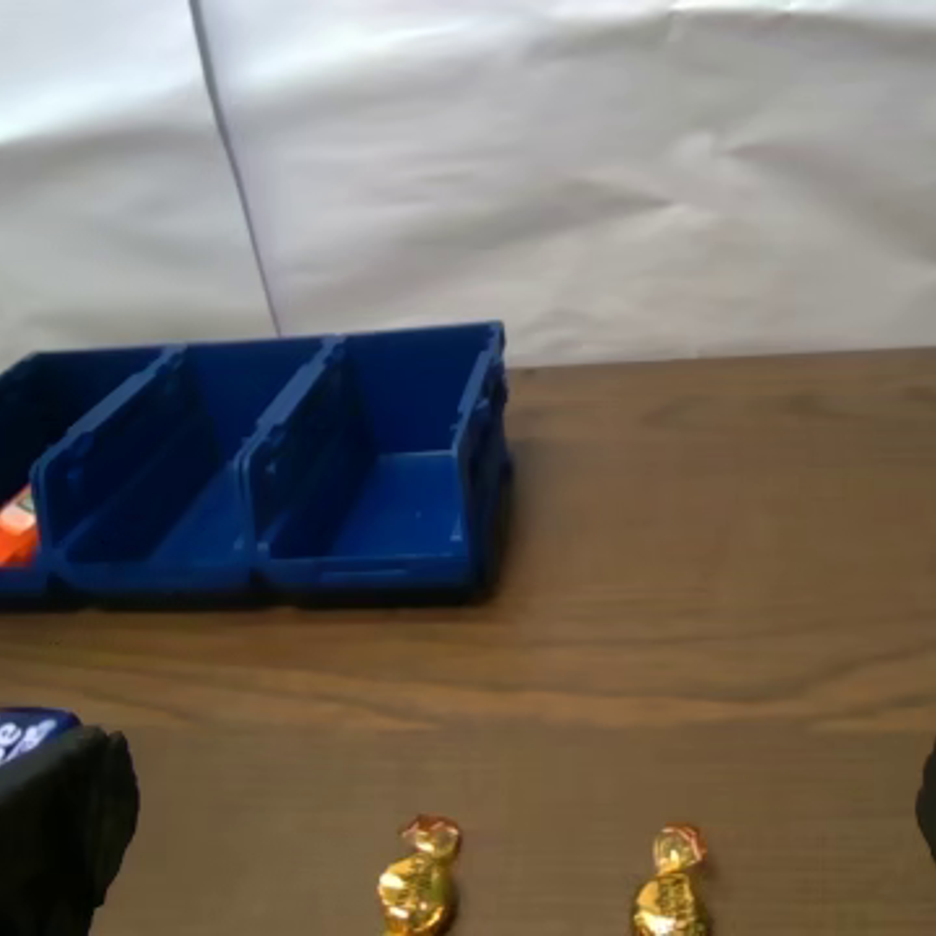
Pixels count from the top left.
Operator: Euclidean distance, fingertips → the gold foil candy seen at [417, 885]? Use centimeters. Use a full sentence.
Robot: From the end effector fingertips to the gold foil candy seen at [417, 885] it is 19.2 cm.
Operator: What direction, left or right, puts the gripper in line with the blue tray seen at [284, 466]? Use a full sentence.
Robot: In this image, the blue tray sits on the gripper's left.
Operator: From the fingertips, how far forward (along the gripper axis) is the blue tray? Use centimeters. Use a full sentence.
Robot: The remaining forward travel before the fingers are even with the blue tray is 27.8 cm.
